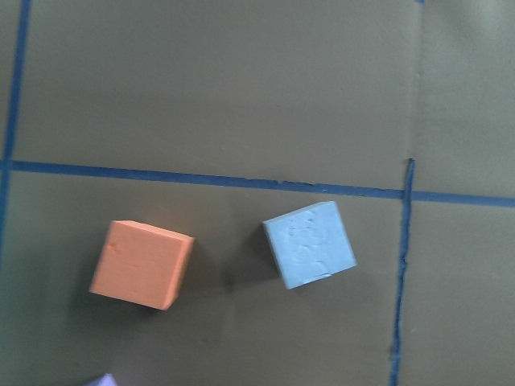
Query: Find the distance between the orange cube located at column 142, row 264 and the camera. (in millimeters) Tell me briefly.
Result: Approximately 308 mm.
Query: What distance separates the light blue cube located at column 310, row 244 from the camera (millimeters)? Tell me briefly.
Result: Somewhere near 319 mm.
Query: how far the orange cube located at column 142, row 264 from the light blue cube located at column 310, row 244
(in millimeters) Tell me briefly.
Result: I'd say 140 mm.
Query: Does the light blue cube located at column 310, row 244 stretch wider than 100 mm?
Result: No
